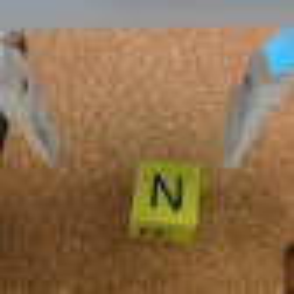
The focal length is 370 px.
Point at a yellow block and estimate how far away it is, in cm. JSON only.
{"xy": [166, 201], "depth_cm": 19.2}
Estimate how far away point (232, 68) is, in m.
0.284
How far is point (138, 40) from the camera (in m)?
0.293
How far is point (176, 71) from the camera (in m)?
0.280
